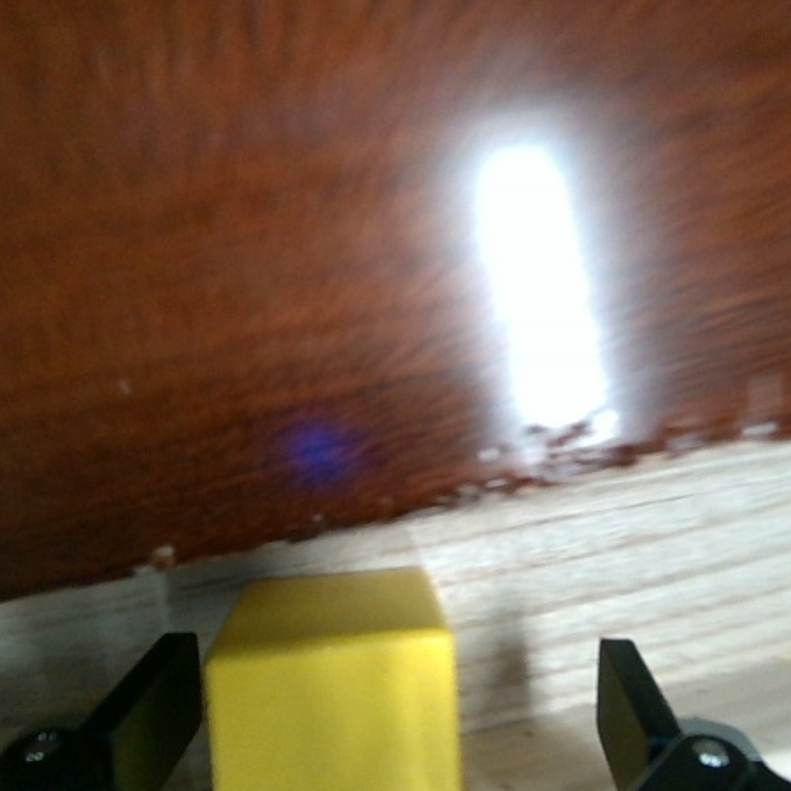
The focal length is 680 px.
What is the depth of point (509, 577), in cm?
18.9
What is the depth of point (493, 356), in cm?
9.8
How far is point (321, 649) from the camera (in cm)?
13.2
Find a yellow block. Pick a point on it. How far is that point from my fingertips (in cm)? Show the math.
Where the fingertips would meet: at (405, 655), depth ≈ 16.4 cm
Yellow block: at (330, 684), depth ≈ 13.2 cm
Forward = object depth - fingertip depth = 13.2 - 16.4 = -3.2 cm
Right of the fingertips ≈ -1.3 cm
Down from the fingertips ≈ -0.6 cm
Distance = √(forward² + right² + down²) = √((-3.2)² + (-1.3)² + (-0.6)²) = 3.5 cm
